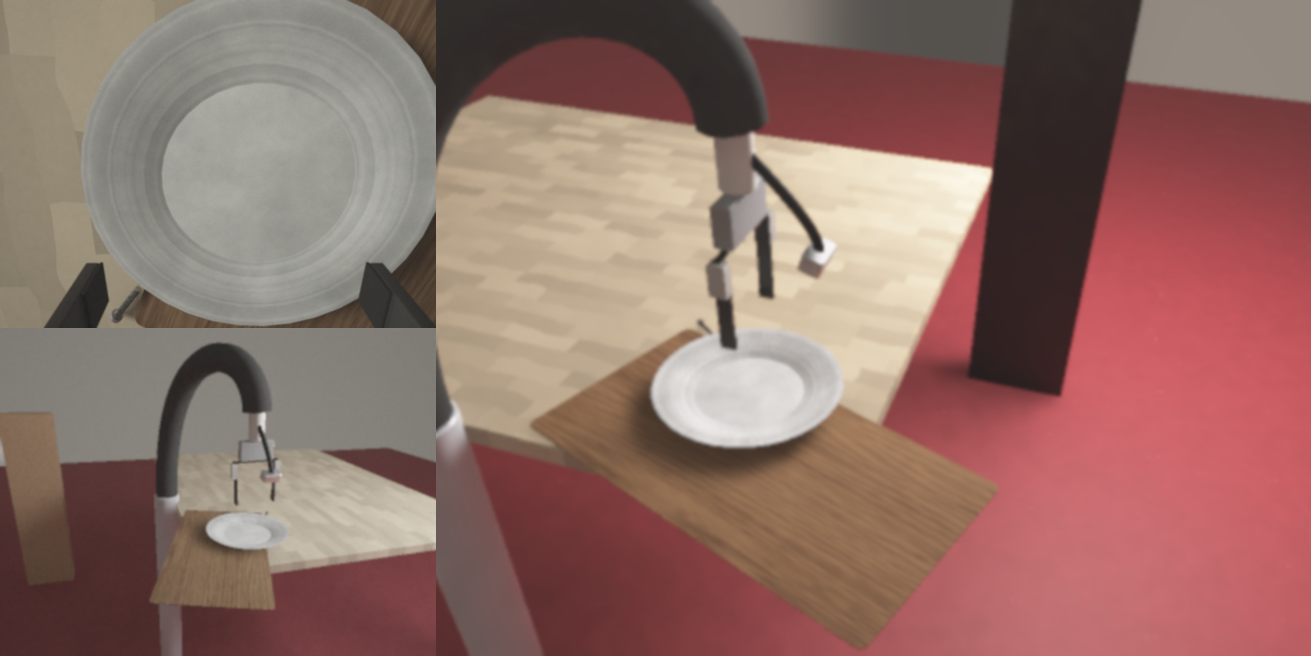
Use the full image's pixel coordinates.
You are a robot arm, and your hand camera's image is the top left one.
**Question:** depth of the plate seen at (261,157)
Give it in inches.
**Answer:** 7.8 in

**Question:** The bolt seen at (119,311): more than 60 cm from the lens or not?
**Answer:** no

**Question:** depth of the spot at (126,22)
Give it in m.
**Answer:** 0.176 m

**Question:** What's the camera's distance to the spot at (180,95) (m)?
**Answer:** 0.181 m

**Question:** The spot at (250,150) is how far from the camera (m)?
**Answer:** 0.195 m

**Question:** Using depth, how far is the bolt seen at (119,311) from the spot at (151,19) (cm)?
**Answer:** 23.4 cm

